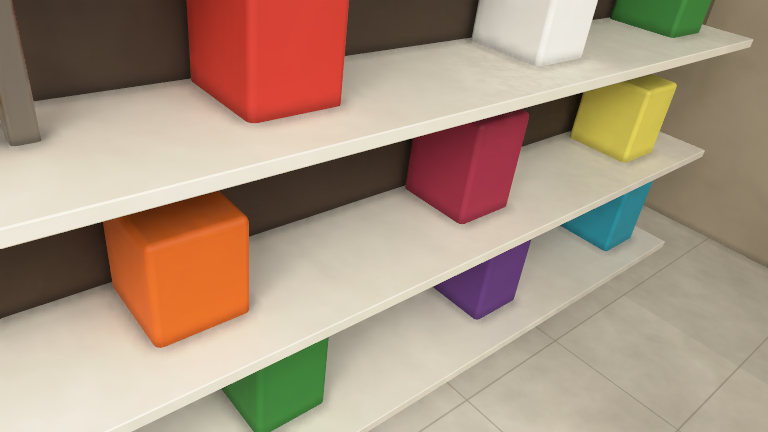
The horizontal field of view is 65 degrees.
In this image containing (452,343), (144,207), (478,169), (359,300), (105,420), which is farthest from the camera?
(452,343)

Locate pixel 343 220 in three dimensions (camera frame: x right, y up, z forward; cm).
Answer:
(-12.6, -1.4, 189.5)

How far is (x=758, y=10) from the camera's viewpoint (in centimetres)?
320.4

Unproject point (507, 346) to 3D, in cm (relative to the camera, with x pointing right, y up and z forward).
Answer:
(55.2, -58.3, 271.4)

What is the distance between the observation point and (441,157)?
1.931 meters

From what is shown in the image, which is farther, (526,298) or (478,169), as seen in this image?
(526,298)

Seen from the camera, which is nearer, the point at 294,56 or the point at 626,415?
the point at 294,56

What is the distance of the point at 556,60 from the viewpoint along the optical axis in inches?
72.64

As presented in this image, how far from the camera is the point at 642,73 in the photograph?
1.945m

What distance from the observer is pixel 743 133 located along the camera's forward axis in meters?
3.423

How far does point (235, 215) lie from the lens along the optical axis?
135.0 cm

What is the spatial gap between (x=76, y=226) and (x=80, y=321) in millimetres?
578

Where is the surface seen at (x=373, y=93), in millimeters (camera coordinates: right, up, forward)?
(-25, 295, 1463)

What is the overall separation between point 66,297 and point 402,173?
109.3 centimetres

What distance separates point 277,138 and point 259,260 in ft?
1.864

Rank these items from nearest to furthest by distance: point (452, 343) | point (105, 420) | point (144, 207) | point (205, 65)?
1. point (144, 207)
2. point (105, 420)
3. point (205, 65)
4. point (452, 343)

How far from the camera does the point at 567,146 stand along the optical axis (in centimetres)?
258.1

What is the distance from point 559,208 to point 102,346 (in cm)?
149.0

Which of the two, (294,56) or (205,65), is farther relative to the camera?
(205,65)

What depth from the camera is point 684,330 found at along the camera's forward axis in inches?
116.19

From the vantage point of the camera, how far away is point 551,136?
2644 millimetres

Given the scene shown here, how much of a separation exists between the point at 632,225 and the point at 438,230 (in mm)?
1430

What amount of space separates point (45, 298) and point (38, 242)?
6.21 inches
